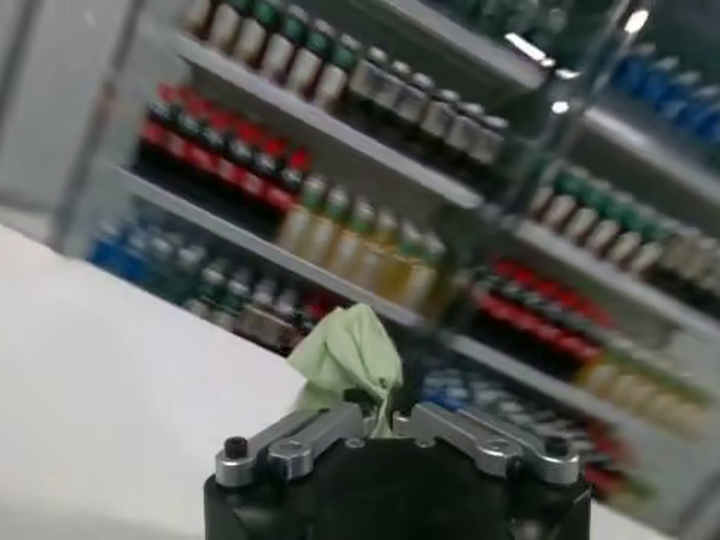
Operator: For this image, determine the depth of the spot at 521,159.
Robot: 1177 millimetres
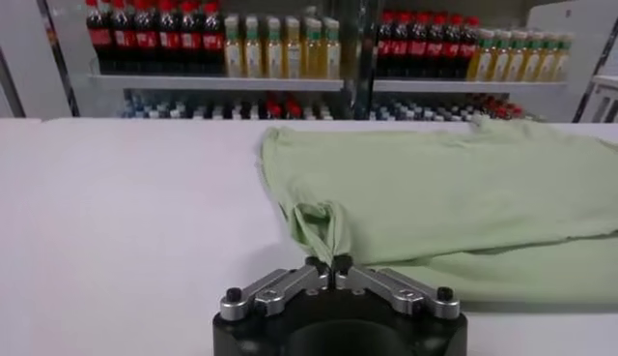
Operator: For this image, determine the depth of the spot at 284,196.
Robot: 319 millimetres
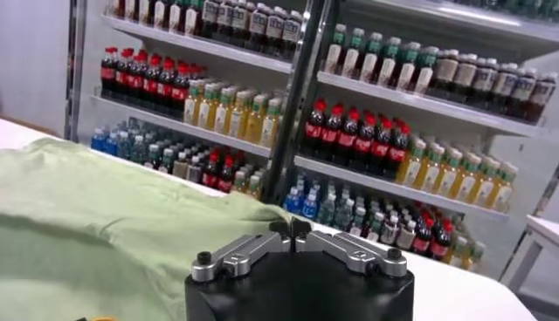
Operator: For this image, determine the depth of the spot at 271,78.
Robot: 1475 millimetres
